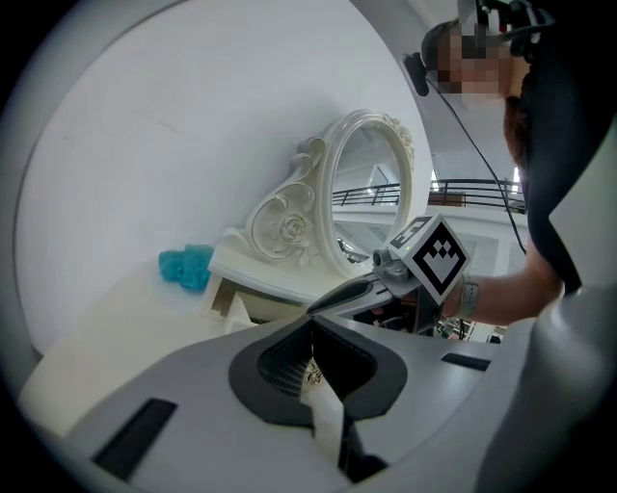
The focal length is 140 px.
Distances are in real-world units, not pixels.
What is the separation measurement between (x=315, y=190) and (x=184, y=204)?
11.09 inches

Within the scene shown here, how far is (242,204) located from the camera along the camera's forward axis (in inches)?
11.50

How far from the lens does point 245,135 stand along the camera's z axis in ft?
0.860

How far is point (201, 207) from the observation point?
0.248m

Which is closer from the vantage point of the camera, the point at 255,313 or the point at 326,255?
the point at 255,313

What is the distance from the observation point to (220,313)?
0.183 metres

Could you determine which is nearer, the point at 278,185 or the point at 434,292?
the point at 434,292

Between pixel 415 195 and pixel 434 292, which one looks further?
pixel 415 195

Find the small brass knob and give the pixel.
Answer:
(309, 372)

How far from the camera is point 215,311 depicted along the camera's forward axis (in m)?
0.179

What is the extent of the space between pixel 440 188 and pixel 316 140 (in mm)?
3595

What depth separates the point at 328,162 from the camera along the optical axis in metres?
0.323

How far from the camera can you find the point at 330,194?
0.344 m

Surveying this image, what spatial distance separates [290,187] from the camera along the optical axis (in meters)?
0.301

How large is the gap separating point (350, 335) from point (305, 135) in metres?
0.435

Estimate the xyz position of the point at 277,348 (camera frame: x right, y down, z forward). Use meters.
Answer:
(-0.016, 0.054, 0.066)

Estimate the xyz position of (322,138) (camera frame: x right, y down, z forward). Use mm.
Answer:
(40, -307, 360)

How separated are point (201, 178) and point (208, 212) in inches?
2.75
